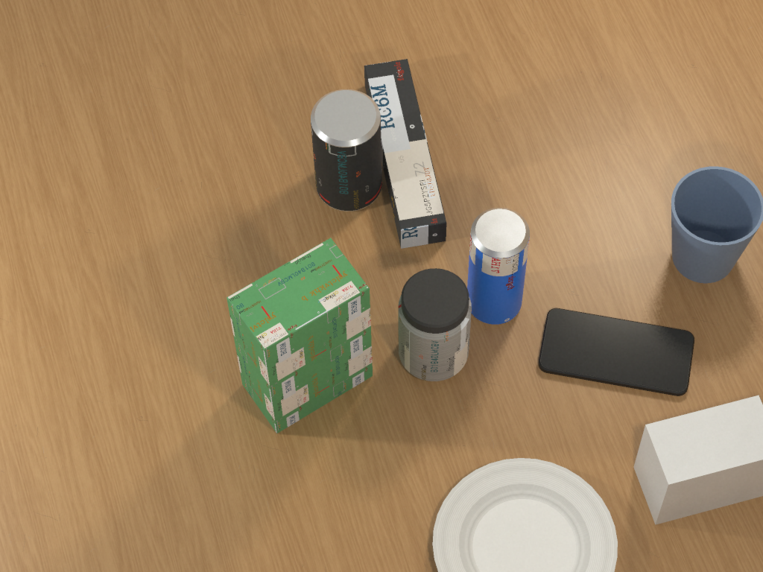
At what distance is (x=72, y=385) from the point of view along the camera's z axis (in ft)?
5.465

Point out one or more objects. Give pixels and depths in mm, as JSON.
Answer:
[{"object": "box", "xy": [406, 156], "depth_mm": 1745}]

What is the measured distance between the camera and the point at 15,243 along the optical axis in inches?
68.63

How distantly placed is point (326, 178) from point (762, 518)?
51.8cm

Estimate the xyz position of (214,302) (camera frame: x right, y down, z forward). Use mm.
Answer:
(-161, 15, 1708)

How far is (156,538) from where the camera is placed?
158.9cm

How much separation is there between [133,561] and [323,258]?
323 millimetres

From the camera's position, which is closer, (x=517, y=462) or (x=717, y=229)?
(x=517, y=462)

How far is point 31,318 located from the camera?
170.2 cm

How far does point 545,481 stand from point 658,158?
37.9cm

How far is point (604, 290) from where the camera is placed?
170.9 centimetres

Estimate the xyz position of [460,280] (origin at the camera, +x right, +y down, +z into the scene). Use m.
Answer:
(0.071, -0.005, 1.591)

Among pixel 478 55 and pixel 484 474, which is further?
pixel 478 55

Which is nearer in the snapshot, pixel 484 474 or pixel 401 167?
pixel 484 474

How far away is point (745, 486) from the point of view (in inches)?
61.74

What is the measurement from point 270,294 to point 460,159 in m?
0.347

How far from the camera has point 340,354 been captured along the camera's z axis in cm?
158.8

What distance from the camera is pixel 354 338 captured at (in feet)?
5.180
